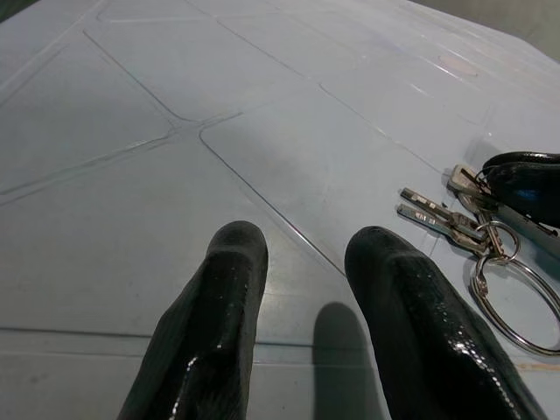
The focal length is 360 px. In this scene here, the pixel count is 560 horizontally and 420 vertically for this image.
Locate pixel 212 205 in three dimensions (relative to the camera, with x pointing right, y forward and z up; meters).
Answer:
(-0.026, 0.125, 0.002)

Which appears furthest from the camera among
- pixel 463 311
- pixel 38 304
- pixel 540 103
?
pixel 540 103

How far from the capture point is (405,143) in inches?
8.18

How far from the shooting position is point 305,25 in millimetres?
340

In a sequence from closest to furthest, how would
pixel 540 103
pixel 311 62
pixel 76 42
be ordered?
pixel 76 42 < pixel 311 62 < pixel 540 103

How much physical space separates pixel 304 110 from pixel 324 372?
14.5 centimetres

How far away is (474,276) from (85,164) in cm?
15.1

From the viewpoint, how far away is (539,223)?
0.179m

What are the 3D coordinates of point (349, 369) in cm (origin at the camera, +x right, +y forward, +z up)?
(1.8, 9.8, -4.4)

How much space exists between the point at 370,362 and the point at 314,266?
0.034 metres

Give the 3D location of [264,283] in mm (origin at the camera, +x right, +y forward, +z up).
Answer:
(-6, 107, -22)

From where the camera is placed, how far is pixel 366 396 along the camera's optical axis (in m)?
0.093

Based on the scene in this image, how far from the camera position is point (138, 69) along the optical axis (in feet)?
0.591

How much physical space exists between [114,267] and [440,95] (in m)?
0.294

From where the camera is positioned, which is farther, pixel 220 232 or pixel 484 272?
pixel 484 272

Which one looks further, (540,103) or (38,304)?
(540,103)

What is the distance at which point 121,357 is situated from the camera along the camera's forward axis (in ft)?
0.273

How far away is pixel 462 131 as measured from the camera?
0.253 metres

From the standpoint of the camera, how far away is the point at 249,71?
0.218 metres

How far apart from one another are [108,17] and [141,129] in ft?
0.408

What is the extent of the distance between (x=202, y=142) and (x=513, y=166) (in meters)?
0.157

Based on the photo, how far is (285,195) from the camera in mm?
141

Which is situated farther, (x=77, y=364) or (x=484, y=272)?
(x=484, y=272)
